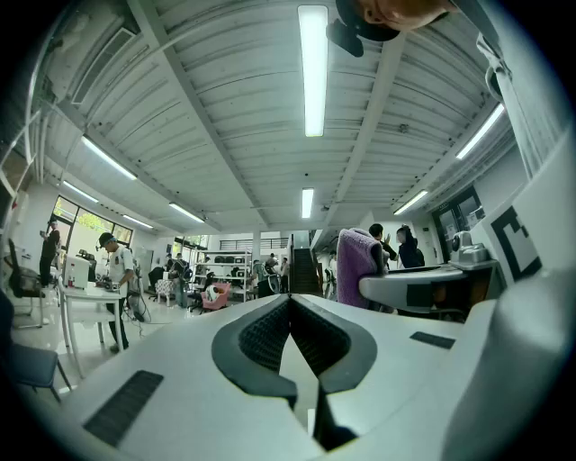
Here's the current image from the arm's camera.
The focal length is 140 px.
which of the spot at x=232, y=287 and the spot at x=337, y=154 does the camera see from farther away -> spot at x=232, y=287
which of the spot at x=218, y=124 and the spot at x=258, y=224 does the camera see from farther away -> spot at x=258, y=224
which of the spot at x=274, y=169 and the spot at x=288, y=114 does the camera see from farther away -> spot at x=274, y=169
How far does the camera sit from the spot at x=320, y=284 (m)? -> 5.80
